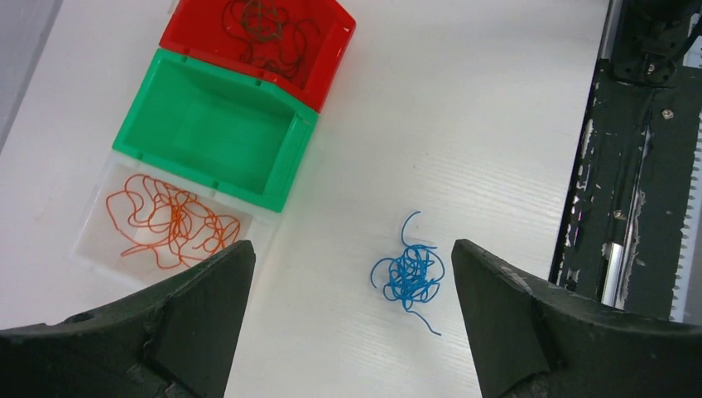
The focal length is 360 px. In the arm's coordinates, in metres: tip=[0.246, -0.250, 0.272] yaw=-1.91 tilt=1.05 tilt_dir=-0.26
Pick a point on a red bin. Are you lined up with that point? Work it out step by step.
Red bin: pixel (331, 62)
Going straight down, the gripper lands at: (384, 252)
Error right in the picture ≈ -0.056 m
Error up in the picture ≈ 0.215 m
Picture right, in the arm's axes = (cos(yaw), sin(yaw)) = (cos(-1.91), sin(-1.91)) = (-0.333, -0.943)
Picture up, in the arm's axes = (-sin(yaw), cos(yaw)) = (0.943, -0.333)
Move = error right * picture right + error up * picture up = -0.056 * (-0.333, -0.943) + 0.215 * (0.943, -0.333) = (0.221, -0.019) m
Target = tip + move = (0.246, -0.250) + (0.221, -0.019) = (0.467, -0.269) m
Length of the move = sqrt(0.221^2 + (-0.019)^2) = 0.222 m
Lined up (within 0.02 m)? 0.222 >= 0.02, so no
